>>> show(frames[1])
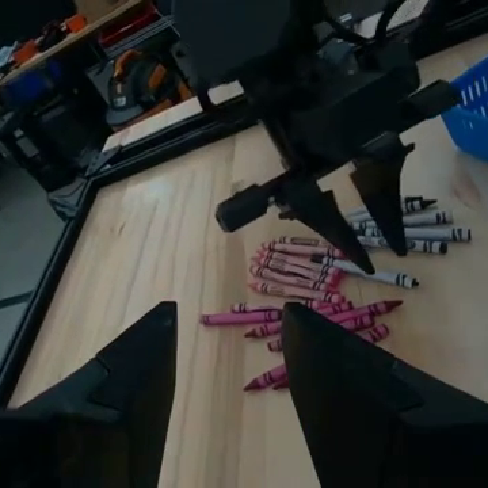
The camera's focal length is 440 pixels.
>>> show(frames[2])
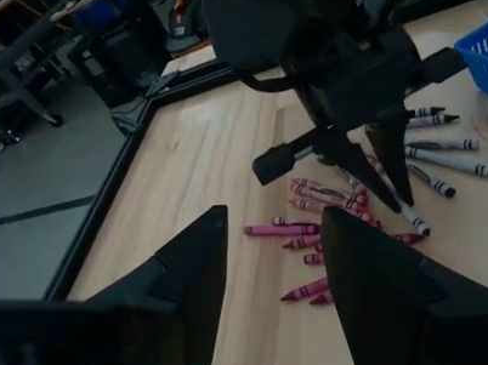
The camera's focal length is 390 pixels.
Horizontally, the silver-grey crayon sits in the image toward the right.
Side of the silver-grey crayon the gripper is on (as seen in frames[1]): left
